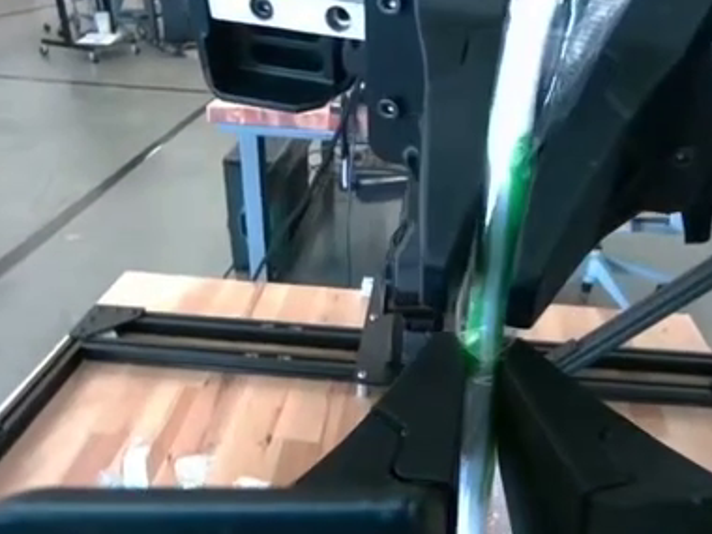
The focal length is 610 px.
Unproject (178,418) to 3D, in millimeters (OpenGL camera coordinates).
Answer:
(-174, -151, -624)

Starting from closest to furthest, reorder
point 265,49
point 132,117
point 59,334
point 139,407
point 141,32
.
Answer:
point 265,49 < point 139,407 < point 59,334 < point 132,117 < point 141,32

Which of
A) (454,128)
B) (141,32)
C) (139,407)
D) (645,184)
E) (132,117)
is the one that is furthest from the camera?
(141,32)

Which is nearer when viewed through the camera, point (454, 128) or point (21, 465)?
point (454, 128)

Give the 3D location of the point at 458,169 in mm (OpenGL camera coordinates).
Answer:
(16, 15, -91)

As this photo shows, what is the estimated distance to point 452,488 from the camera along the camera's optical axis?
0.061 meters

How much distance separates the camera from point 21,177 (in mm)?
3527

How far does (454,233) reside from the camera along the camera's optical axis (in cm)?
8.9

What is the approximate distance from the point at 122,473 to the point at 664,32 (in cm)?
57.5

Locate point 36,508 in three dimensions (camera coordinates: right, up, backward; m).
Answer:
(-0.018, -0.014, -0.037)

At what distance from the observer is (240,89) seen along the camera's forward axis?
17.5 centimetres

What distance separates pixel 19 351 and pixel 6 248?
84.2cm

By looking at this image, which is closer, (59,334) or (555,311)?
(555,311)

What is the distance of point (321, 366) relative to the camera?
673 mm

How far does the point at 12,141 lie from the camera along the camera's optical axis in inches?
157.75

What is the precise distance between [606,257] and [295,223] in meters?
1.231

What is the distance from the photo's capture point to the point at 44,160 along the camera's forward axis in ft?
12.334

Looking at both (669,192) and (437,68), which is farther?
(669,192)

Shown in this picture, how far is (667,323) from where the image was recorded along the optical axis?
76.3 centimetres

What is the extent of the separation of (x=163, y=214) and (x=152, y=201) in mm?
190

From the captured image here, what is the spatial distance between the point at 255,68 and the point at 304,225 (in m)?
2.466

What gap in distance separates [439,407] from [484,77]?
0.052m

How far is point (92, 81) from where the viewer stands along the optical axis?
515.1 cm
